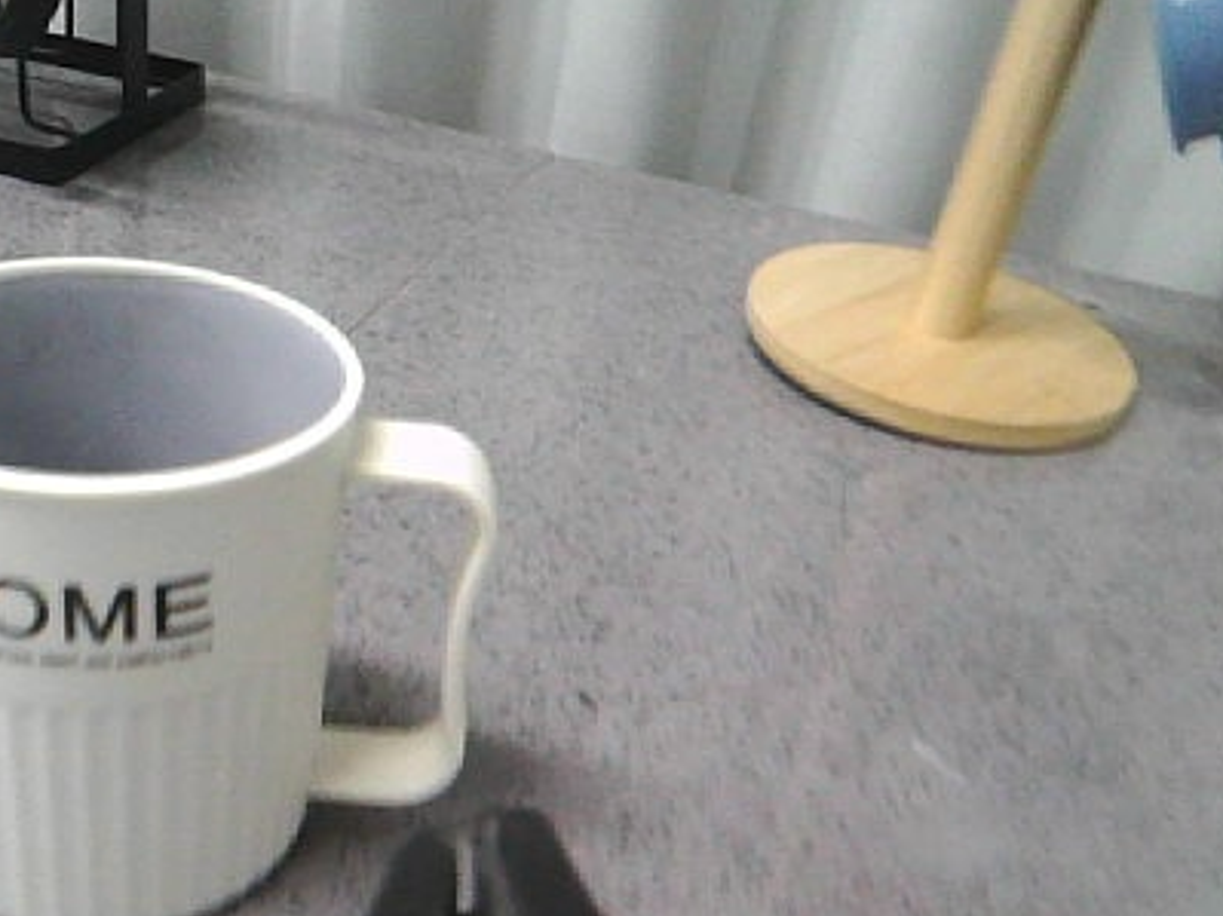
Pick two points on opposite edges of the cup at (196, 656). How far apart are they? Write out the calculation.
Physical size ~ 11.3 cm
Edges: (123, 261), (241, 894)
Size in pixels = sqrt((241 - 123)**2 + (894 - 261)**2) = 644 px
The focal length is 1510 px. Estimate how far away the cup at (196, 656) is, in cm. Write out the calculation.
Depth = focal length * physical size / size in pixels = 1510 * 11.3 / 644 = 26.5 cm
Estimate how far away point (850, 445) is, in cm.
45.0
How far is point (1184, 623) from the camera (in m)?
0.389
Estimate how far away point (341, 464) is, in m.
0.233
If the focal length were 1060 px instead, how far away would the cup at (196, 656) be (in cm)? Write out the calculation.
Depth = focal length * physical size / size in pixels = 1060 * 11.3 / 644 = 18.6 cm
